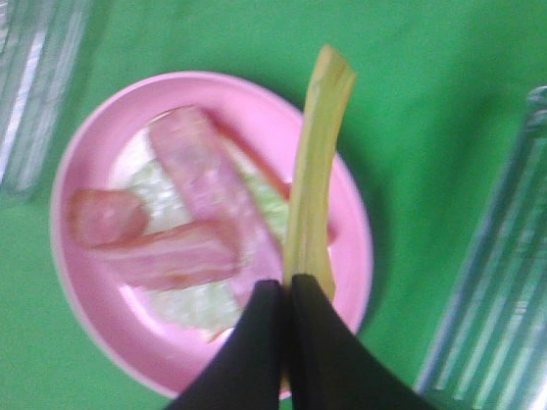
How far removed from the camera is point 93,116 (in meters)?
0.315

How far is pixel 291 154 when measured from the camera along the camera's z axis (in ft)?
1.018

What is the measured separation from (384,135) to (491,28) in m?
0.084

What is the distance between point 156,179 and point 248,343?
23.8 centimetres

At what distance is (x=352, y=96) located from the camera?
0.303 metres

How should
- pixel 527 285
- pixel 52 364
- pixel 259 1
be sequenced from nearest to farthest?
1. pixel 527 285
2. pixel 259 1
3. pixel 52 364

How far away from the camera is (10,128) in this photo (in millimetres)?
373

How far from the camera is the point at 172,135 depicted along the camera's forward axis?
30.4cm

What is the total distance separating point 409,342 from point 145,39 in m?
0.265

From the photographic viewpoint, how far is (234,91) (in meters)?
0.310

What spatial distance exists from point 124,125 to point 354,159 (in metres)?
0.153

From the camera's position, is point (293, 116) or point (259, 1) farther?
point (259, 1)

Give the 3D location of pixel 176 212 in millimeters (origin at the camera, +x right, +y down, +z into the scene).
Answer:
(-61, 5, 308)

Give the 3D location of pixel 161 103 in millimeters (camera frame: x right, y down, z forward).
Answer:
(-73, -66, 317)

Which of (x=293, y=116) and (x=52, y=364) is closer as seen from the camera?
(x=293, y=116)

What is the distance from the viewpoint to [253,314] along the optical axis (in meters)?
0.098

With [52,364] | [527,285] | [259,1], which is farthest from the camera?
[52,364]

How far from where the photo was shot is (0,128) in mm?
375

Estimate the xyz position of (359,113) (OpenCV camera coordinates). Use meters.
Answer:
(0.053, -0.057, 0.303)

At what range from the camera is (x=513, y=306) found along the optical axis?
0.939 ft

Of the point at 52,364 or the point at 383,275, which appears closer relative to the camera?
the point at 383,275

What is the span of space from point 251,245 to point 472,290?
0.133m

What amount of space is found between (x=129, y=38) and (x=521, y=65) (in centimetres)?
25.2
